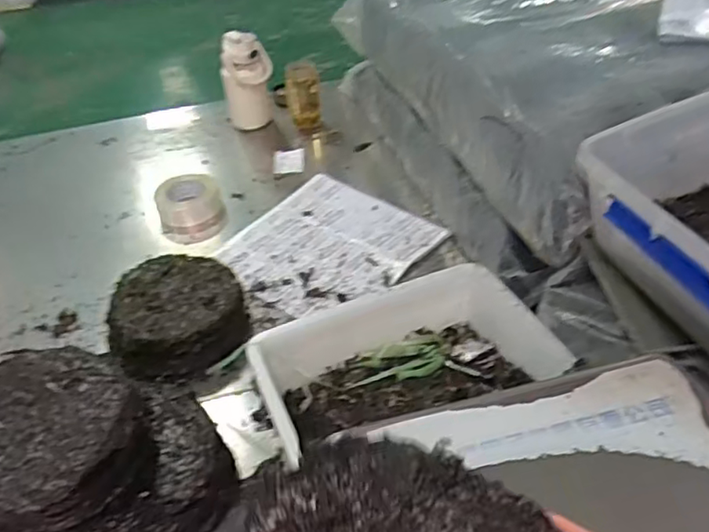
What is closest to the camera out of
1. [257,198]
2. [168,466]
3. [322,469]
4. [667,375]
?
[322,469]

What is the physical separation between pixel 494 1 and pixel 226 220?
65.7 centimetres

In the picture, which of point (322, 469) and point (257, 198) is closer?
point (322, 469)

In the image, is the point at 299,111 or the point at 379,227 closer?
the point at 379,227

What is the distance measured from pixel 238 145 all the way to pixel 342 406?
80.5 centimetres

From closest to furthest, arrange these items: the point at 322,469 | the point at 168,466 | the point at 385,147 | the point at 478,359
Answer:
the point at 322,469, the point at 168,466, the point at 478,359, the point at 385,147

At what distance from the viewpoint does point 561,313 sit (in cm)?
83.1

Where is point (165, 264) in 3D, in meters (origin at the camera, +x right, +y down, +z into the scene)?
(-0.312, -0.002, 1.022)

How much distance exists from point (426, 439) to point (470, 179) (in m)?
0.65

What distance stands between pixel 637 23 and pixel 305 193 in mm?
649

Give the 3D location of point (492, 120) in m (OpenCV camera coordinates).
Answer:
(0.201, -0.212, 0.926)

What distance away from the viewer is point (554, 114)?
900mm

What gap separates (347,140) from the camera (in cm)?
161.0

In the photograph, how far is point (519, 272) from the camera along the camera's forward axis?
1.00 m

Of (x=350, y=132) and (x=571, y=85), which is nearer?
(x=571, y=85)

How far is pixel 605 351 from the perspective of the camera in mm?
766

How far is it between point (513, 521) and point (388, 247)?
0.82m

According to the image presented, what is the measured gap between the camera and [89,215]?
126.5cm

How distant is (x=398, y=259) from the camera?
1.10m

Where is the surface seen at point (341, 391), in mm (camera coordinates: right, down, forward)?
(-18, 170, 846)

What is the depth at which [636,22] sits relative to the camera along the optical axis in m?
1.05

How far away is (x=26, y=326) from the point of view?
3.336ft

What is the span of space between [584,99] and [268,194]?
0.64 metres
